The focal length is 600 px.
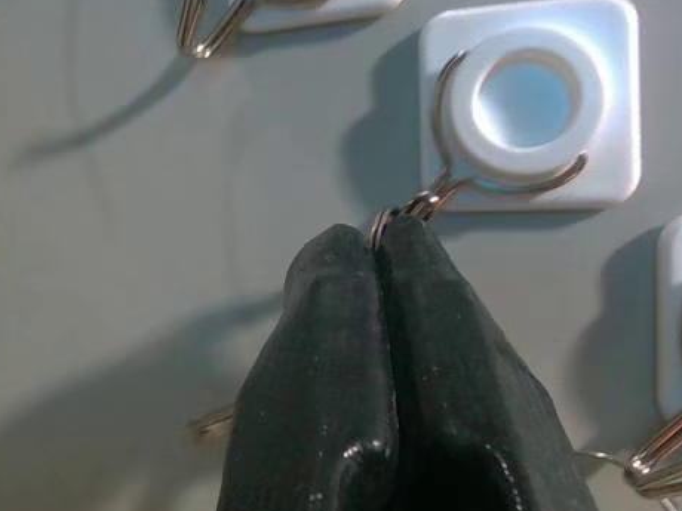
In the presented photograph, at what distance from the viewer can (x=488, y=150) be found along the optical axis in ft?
0.38

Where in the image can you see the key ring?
[384, 219]

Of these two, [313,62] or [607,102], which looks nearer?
[607,102]

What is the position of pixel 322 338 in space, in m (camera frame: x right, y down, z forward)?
(-0.002, 0.009, 0.066)

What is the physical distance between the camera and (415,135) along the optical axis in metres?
0.12

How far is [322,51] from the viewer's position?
0.13m

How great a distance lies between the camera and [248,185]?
13.2 centimetres

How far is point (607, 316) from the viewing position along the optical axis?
11.5cm

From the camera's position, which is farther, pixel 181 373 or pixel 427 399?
pixel 181 373

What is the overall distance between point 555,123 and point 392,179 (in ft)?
0.11

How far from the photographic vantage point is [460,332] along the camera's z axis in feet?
0.22

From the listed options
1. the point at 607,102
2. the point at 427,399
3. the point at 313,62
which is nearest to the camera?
the point at 427,399

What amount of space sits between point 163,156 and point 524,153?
79mm

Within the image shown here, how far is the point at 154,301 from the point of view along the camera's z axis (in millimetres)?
137

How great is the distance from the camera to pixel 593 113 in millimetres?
108

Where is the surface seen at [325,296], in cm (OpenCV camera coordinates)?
(-0.2, 0.5, 7.2)

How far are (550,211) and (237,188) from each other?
0.215ft

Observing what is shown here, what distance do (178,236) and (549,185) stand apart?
80 millimetres

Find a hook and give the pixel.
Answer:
(472, 185)
